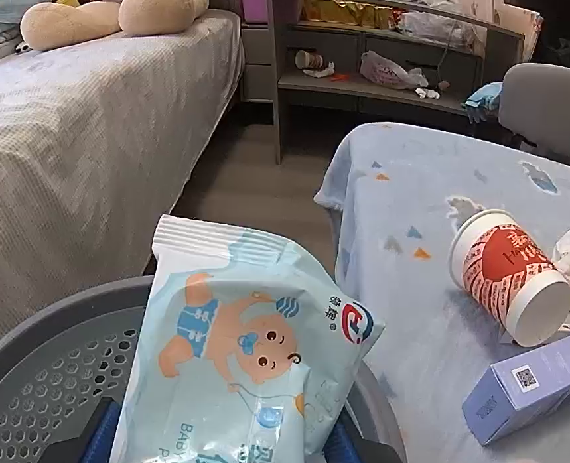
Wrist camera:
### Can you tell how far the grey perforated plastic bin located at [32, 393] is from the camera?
The grey perforated plastic bin located at [32, 393] appears at a camera distance of 23 centimetres.

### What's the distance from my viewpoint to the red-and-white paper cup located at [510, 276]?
The red-and-white paper cup located at [510, 276] has a depth from the camera of 23 centimetres.

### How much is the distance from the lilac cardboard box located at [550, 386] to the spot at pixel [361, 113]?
The straight-line distance between the lilac cardboard box located at [550, 386] and the spot at pixel [361, 113] is 155 centimetres.

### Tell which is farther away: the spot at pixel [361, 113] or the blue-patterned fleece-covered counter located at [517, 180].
Comparing the blue-patterned fleece-covered counter located at [517, 180] and the spot at pixel [361, 113], the more distant object is the spot at pixel [361, 113].

